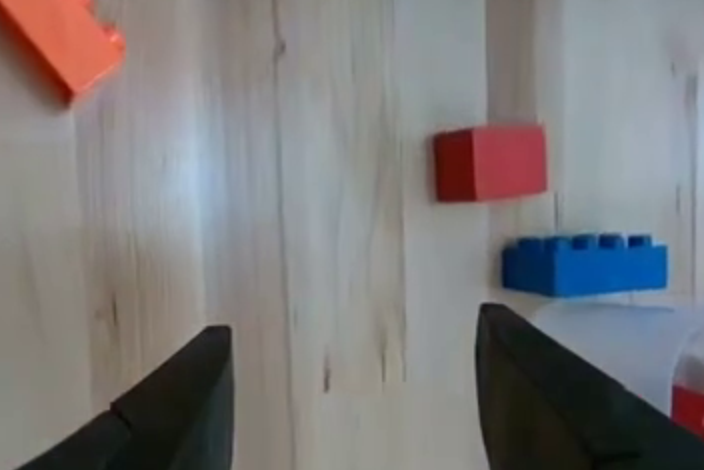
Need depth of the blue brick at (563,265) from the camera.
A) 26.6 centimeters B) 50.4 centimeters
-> A) 26.6 centimeters
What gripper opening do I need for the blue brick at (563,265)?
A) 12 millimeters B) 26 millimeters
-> B) 26 millimeters
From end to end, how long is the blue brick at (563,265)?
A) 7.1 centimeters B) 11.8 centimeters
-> A) 7.1 centimeters
